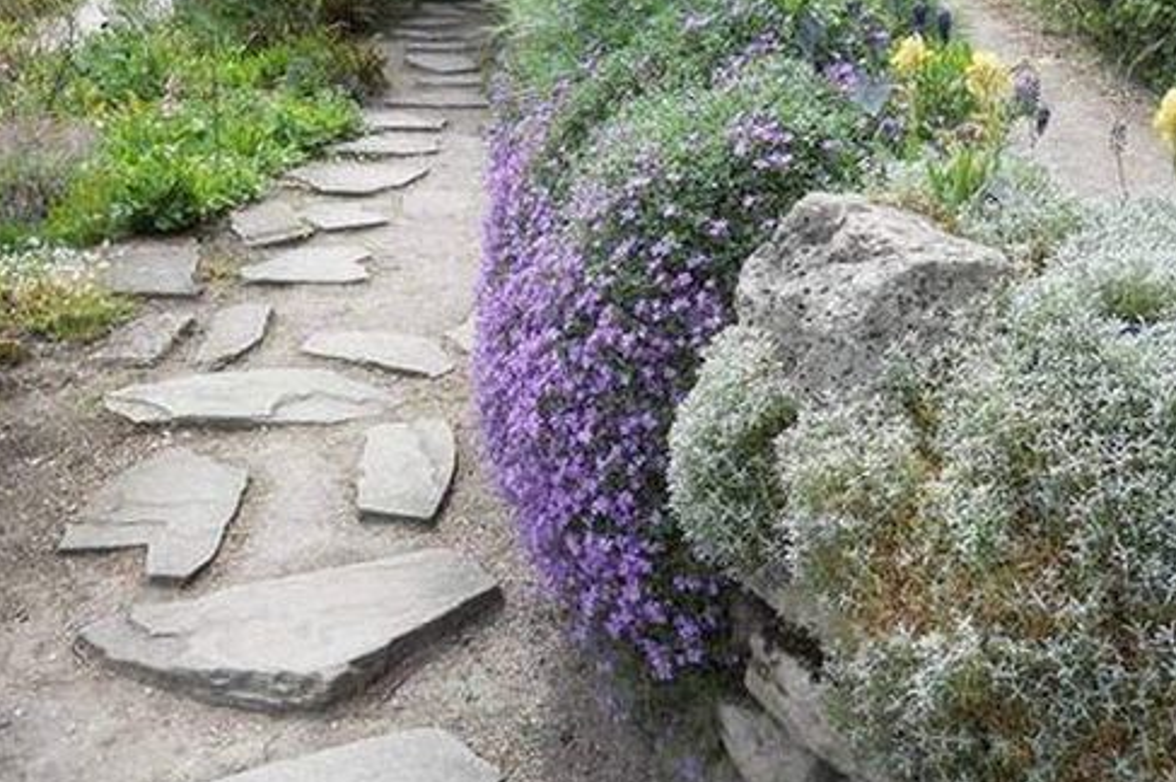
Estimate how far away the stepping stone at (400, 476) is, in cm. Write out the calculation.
Edge pixels: (417, 419), (417, 521)
Actual size ~ 26.7 cm
Size in pixels = 521 - 419 = 102 px
Focal length ~ 1230 px
Distance = focal length * actual size / size in pixels = 1230 * 26.7 / 102 = 322.0 cm
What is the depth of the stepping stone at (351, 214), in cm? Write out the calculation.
Edge pixels: (302, 215), (389, 219)
Actual size ~ 35.6 cm
Size in pixels = sqrt((389 - 302)**2 + (219 - 215)**2) = 87 px
Distance = focal length * actual size / size in pixels = 1230 * 35.6 / 87 = 503.3 cm
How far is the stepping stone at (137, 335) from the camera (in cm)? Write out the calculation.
Edge pixels: (106, 363), (189, 312)
Actual size ~ 31.1 cm
Size in pixels = sqrt((189 - 106)**2 + (363 - 312)**2) = 97 px
Distance = focal length * actual size / size in pixels = 1230 * 31.1 / 97 = 394.4 cm
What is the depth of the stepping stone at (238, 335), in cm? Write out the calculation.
Edge pixels: (194, 361), (272, 306)
Actual size ~ 30.9 cm
Size in pixels = sqrt((272 - 194)**2 + (361 - 306)**2) = 95 px
Distance = focal length * actual size / size in pixels = 1230 * 30.9 / 95 = 400.1 cm
